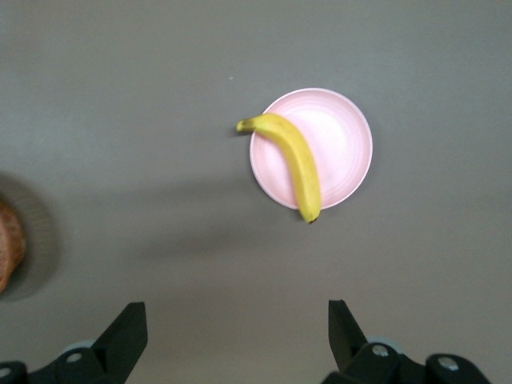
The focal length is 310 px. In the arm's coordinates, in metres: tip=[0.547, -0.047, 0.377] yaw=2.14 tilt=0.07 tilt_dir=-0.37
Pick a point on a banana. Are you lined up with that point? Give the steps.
Banana: pixel (294, 163)
Spot straight below the gripper: (262, 192)
Offset right in the image ≈ 0.054 m
Offset up in the image ≈ 0.052 m
Image right, in the arm's axes = (cos(yaw), sin(yaw)) = (cos(2.14), sin(2.14)) = (-0.539, 0.842)
Image up, in the arm's axes = (-sin(yaw), cos(yaw)) = (-0.842, -0.539)
Move = offset right × image right + offset up × image up = 0.054 × (-0.539, 0.842) + 0.052 × (-0.842, -0.539) = (-0.073, 0.017) m
Goal = tip + move = (0.547, -0.047) + (-0.073, 0.017) = (0.474, -0.030) m
Length of the move = √((-0.073)² + 0.017²) = 0.075 m
Lined up (within 0.02 m)? 0.075 ≥ 0.02, so no
